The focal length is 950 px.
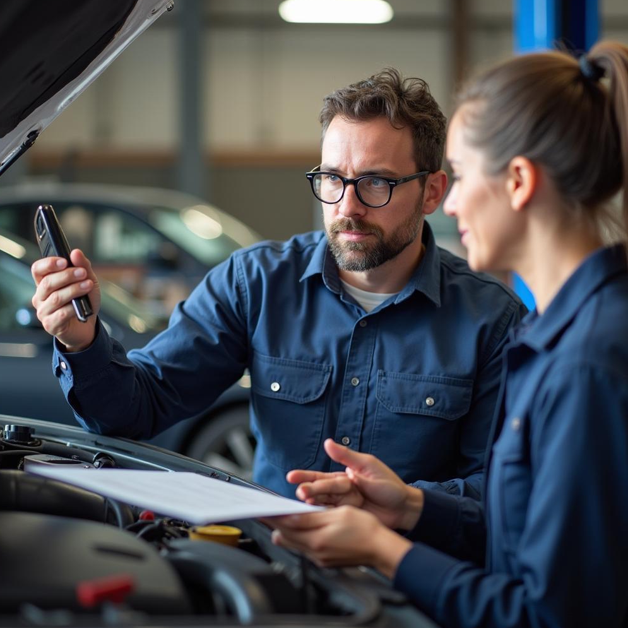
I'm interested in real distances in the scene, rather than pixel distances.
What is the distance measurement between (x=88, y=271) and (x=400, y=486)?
768 mm

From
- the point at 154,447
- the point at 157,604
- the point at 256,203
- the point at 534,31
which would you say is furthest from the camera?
the point at 256,203

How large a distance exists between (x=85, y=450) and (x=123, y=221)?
473 cm

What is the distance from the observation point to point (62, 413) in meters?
4.17

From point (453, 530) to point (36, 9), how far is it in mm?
1090

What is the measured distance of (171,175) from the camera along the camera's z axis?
13.5 meters

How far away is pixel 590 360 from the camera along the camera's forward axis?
1215 millimetres

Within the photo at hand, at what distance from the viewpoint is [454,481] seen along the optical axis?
2010 mm

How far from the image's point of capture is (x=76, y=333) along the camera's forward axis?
198cm

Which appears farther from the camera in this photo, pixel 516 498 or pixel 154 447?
pixel 154 447

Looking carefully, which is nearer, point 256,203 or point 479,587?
point 479,587

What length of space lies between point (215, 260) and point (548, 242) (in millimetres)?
5341

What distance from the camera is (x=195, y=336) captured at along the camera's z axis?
2.25m

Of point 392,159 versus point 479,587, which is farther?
point 392,159

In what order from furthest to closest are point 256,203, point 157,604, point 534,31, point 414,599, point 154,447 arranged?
point 256,203 > point 534,31 > point 154,447 > point 414,599 > point 157,604

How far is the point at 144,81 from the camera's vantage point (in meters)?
13.5

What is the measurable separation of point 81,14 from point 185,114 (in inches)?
474

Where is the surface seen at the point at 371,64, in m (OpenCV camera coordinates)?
(0.81, -3.54, 13.49)

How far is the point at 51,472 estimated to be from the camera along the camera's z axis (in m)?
1.33

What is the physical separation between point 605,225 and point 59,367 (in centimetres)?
123

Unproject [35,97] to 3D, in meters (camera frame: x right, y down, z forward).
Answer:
(-0.49, -0.38, 1.67)

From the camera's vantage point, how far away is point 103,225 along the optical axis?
6.43 m

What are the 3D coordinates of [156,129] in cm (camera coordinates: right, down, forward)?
(-225, -264, 1357)
